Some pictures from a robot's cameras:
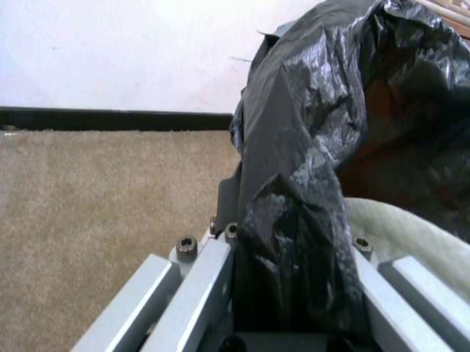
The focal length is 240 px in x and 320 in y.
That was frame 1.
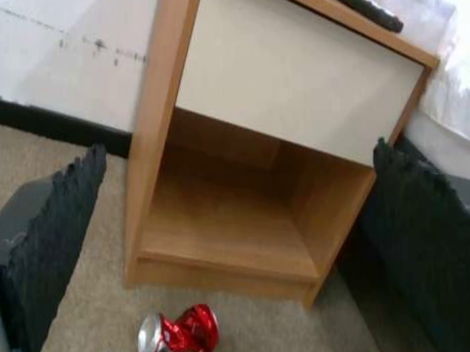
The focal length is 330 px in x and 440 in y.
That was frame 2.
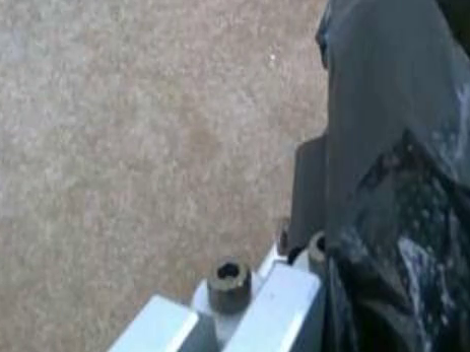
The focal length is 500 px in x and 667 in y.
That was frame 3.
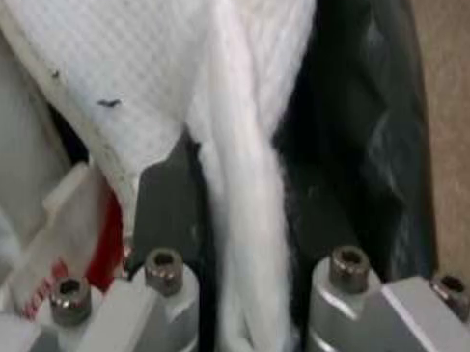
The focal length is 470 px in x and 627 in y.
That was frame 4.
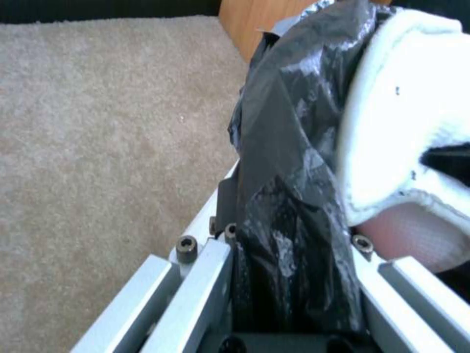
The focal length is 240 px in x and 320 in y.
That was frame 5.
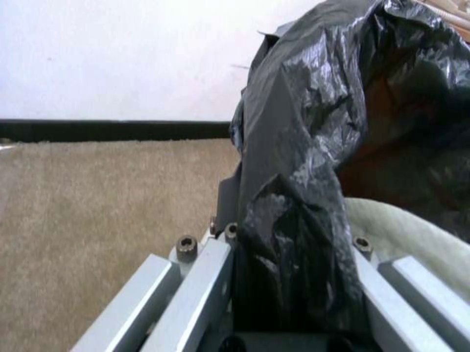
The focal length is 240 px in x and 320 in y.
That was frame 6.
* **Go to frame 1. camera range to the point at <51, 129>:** 24.6 in
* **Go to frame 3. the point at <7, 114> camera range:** 19.8 in
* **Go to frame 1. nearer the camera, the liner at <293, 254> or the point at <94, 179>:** the liner at <293, 254>
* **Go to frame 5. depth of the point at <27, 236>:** 13.7 in
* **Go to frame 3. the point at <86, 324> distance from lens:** 16.9 in
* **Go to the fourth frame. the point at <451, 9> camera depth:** 26.3 in
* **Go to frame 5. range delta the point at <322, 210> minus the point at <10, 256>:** -10.1 in
